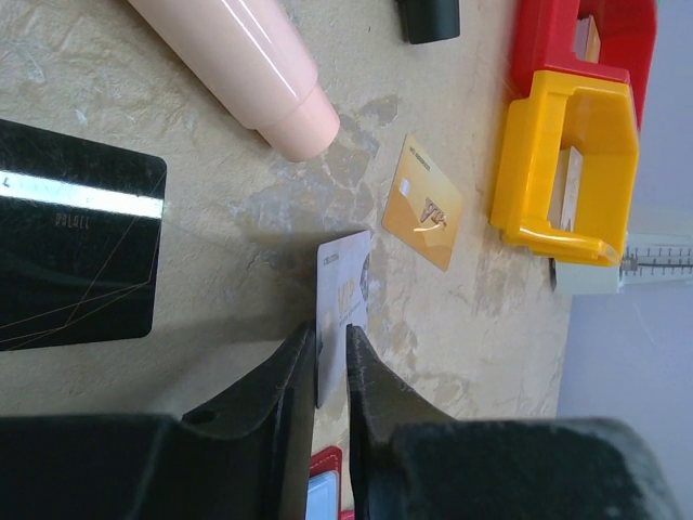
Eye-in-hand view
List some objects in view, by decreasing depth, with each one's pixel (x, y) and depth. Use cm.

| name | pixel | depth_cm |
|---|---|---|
| yellow plastic bin | [597, 117] | 33.4 |
| red plastic bin | [545, 29] | 30.2 |
| gold card | [423, 209] | 24.9 |
| red case | [329, 458] | 19.9 |
| pink tube | [249, 54] | 11.3 |
| black card | [80, 219] | 10.9 |

